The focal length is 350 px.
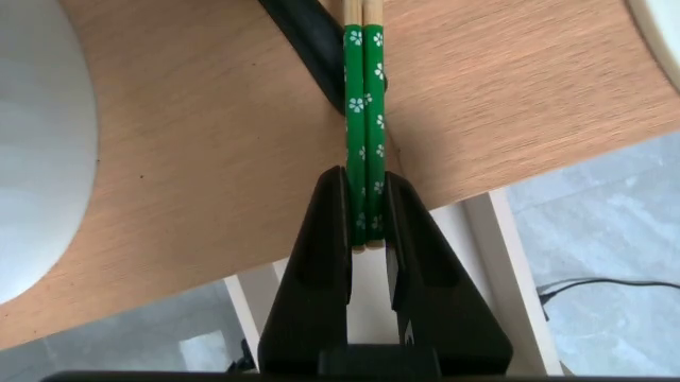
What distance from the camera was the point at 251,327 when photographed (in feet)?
1.53

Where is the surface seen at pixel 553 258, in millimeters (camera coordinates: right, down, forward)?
(533, 169, 853)

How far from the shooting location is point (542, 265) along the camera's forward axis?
85.6 centimetres

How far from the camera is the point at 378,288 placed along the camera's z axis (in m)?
0.54

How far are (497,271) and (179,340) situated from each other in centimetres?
88.2

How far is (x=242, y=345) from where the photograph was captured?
92.5cm

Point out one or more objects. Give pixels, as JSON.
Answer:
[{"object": "chopsticks", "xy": [362, 96]}, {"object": "countertop", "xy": [191, 126]}]

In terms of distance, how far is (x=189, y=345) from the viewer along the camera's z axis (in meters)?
0.97

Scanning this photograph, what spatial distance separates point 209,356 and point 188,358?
0.07 metres

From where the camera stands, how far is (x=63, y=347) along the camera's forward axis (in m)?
1.01

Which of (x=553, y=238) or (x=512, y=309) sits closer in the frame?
(x=512, y=309)

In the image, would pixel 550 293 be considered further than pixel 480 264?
Yes

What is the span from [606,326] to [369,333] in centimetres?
68.2

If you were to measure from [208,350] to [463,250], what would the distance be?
784 millimetres

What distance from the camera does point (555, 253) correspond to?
85.1 centimetres

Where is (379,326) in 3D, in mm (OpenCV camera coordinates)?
(66, 217, 552)

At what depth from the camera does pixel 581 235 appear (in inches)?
32.98
